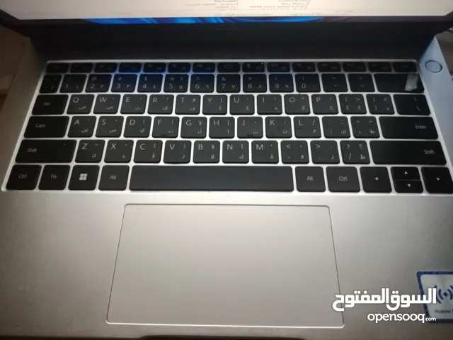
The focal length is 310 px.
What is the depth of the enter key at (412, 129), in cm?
20.9
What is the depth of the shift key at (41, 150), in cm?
20.7
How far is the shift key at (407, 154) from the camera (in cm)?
20.1
